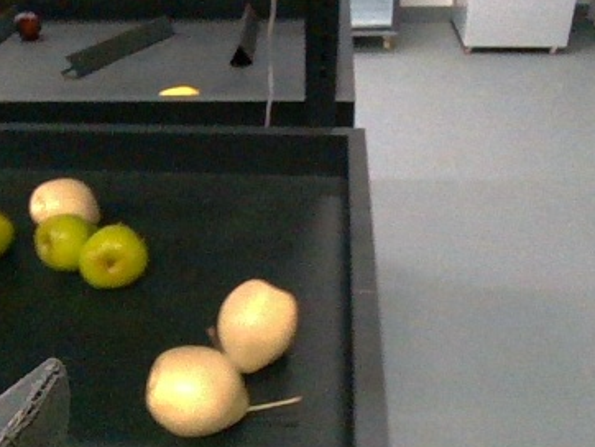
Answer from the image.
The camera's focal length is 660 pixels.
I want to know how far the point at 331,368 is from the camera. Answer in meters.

~0.671 meters.

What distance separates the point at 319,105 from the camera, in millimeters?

~994 millimeters.

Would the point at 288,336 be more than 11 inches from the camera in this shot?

Yes.

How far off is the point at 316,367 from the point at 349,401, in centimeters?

~6.1 centimeters.

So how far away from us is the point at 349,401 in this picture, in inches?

~24.6 inches.

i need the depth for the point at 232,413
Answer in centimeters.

~58.5 centimeters.

